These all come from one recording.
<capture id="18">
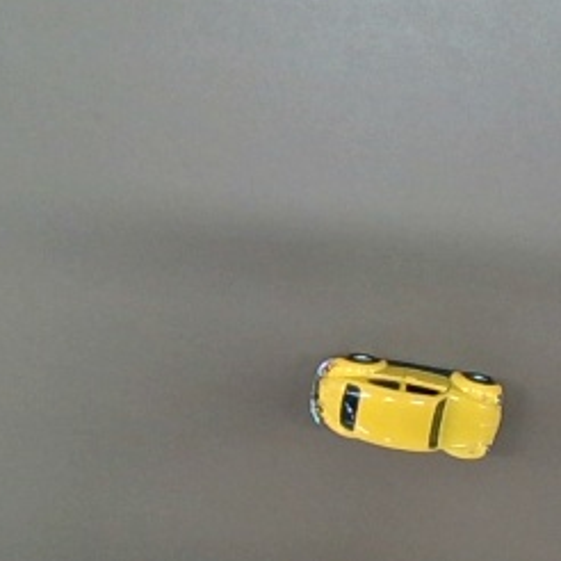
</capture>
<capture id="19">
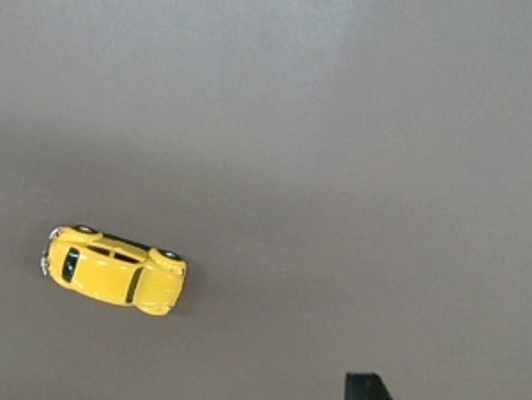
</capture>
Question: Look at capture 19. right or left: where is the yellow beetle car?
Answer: Left

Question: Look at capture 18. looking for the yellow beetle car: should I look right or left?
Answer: Right

